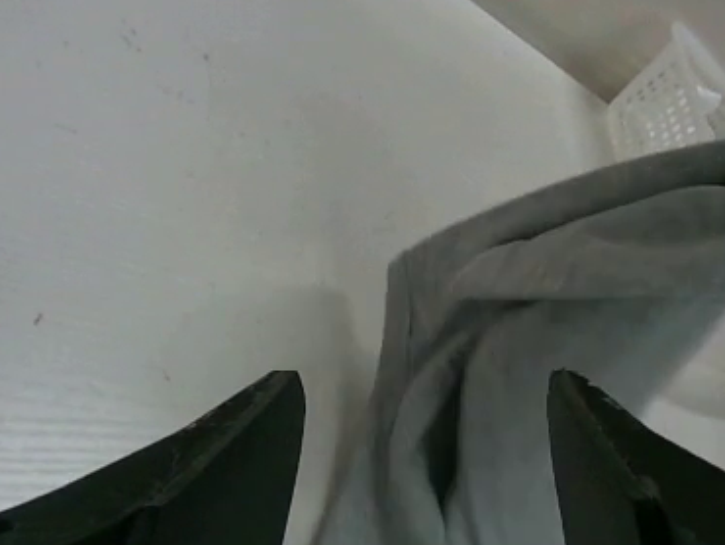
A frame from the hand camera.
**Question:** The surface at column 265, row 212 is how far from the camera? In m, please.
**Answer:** Roughly 0.397 meters.

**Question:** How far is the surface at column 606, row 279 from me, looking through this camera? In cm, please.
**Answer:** Roughly 26.8 centimeters.

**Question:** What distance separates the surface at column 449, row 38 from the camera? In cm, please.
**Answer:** Roughly 60.4 centimeters.

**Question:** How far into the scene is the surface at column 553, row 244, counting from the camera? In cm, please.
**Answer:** Roughly 28.4 centimeters.

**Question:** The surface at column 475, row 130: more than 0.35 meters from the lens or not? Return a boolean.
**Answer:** True

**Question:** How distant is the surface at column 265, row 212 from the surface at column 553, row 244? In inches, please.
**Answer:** Roughly 6.6 inches.

